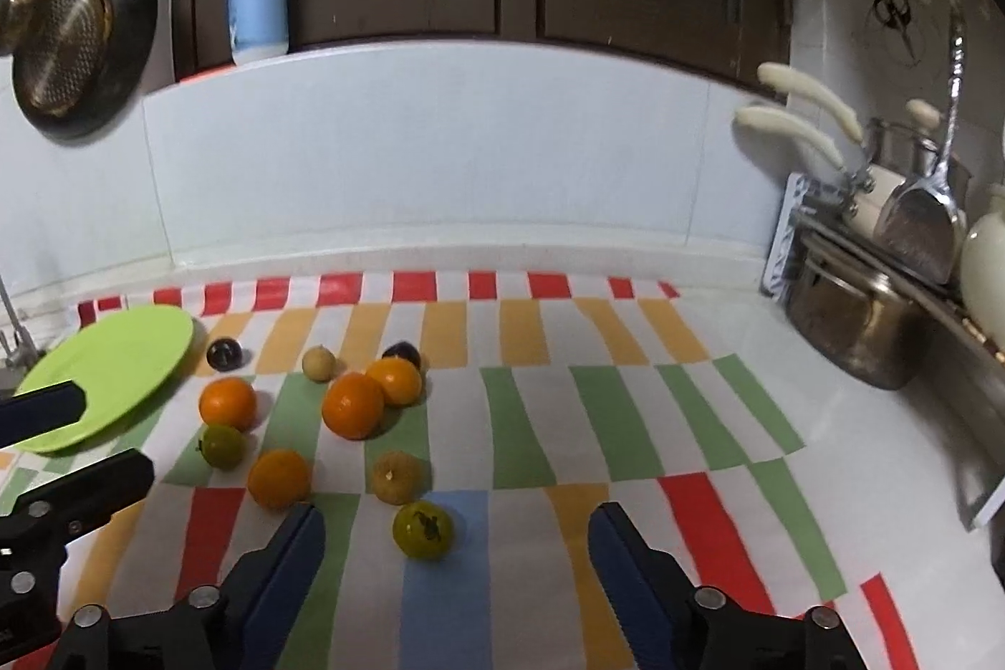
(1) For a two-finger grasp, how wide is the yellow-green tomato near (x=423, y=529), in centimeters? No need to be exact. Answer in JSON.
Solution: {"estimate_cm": 3}
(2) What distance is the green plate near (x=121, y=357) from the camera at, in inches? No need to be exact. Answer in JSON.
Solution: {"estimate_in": 13}
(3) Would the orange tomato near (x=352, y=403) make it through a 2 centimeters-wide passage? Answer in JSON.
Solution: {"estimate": false}
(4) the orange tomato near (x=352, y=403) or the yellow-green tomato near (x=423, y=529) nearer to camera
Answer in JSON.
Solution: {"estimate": "yellow-green tomato"}
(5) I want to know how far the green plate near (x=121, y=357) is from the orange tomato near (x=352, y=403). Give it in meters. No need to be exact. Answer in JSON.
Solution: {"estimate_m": 0.28}
